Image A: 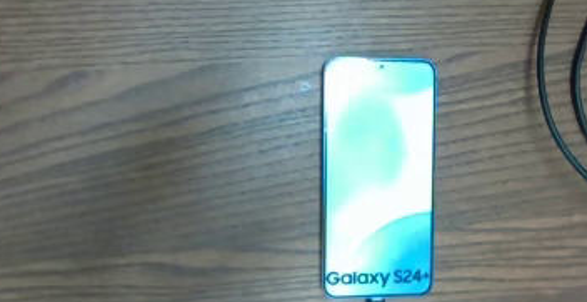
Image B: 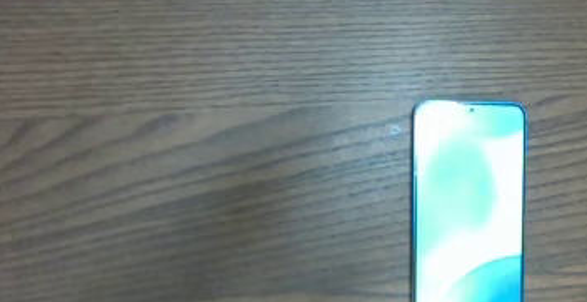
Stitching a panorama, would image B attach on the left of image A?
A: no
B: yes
B
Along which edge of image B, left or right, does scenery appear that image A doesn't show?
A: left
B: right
A
